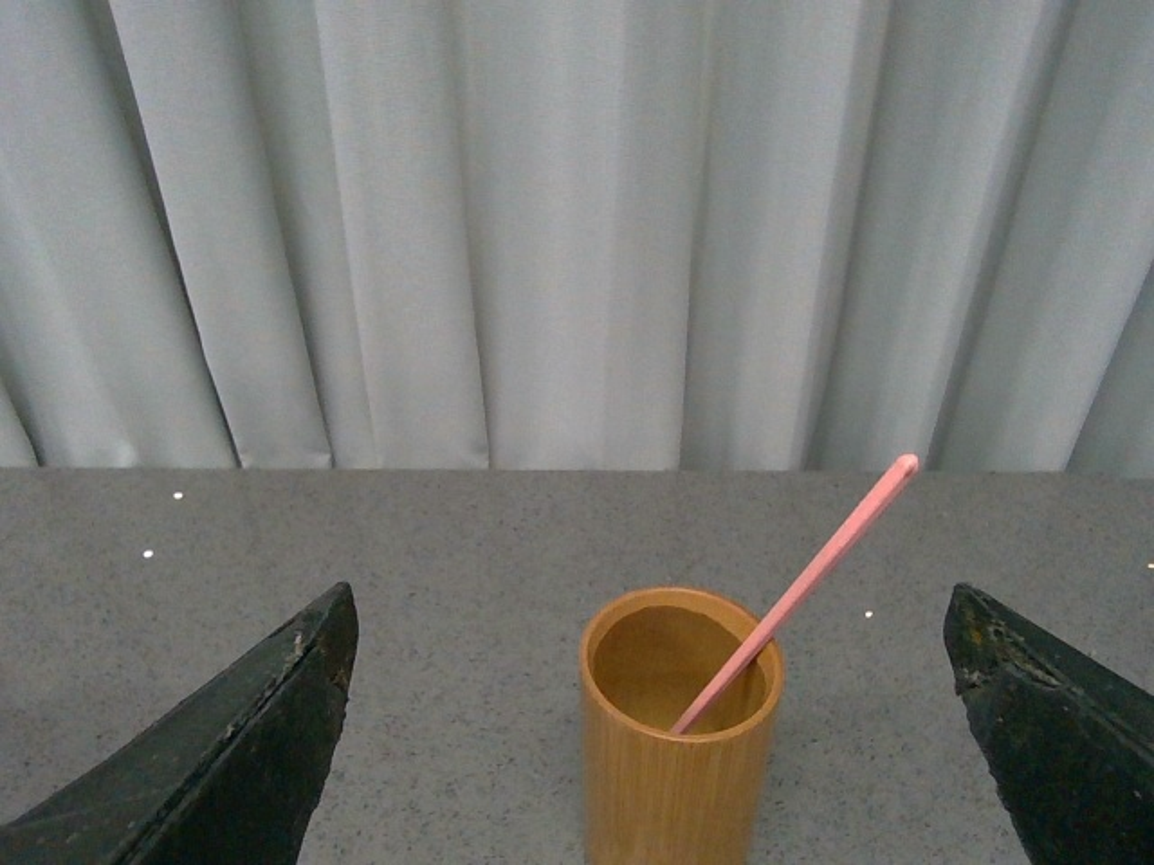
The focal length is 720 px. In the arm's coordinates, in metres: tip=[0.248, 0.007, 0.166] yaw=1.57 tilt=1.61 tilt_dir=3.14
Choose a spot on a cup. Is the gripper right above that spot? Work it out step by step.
Cup: pixel (671, 797)
Spot straight below the gripper: below the picture
Gap right in the picture: about 0.022 m
Gap up in the picture: about 0.096 m
Picture right, in the arm's axes = (cos(yaw), sin(yaw)) = (cos(1.57), sin(1.57)) = (0.001, 1.000)
Picture up, in the arm's axes = (-sin(yaw), cos(yaw)) = (-1.000, 0.001)
Move = gap right * picture right + gap up * picture up = 0.022 * (0.001, 1.000) + 0.096 * (-1.000, 0.001) = (-0.096, 0.022) m
Goal = tip + move = (0.248, 0.007) + (-0.096, 0.022) = (0.152, 0.029) m
Distance to move = sqrt((-0.096)^2 + 0.022^2) = 0.098 m
Lined up (within 0.02 m)? 0.098 >= 0.02, so no
